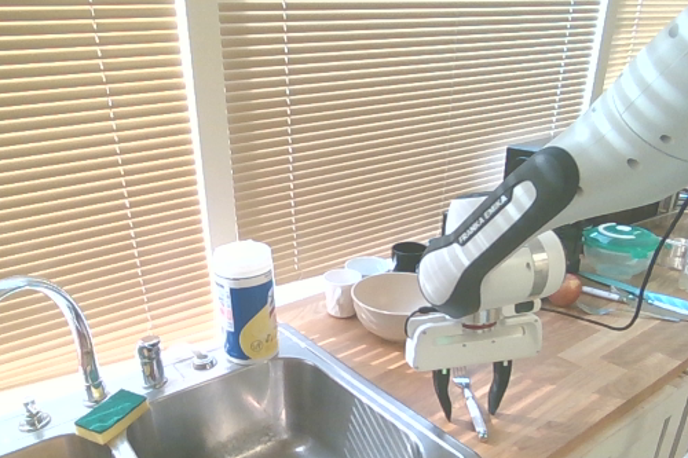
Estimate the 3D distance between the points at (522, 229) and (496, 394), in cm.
39.8
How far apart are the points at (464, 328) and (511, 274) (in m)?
0.167
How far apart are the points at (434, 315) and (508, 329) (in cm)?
11.1
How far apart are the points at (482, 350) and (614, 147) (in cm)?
40.1
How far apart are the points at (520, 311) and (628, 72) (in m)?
0.388
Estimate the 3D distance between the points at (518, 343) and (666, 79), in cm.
46.3
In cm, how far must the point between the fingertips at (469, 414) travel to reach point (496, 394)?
5.2
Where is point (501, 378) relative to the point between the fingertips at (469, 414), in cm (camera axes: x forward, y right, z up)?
-2.9, 3.8, 6.1
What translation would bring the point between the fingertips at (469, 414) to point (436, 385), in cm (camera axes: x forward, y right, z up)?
-2.7, -6.0, 5.0
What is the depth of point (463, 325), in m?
0.776
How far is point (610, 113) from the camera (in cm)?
45.5
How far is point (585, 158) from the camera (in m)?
0.472
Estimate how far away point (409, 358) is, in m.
0.794
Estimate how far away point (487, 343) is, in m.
0.790
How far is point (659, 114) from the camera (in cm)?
41.6
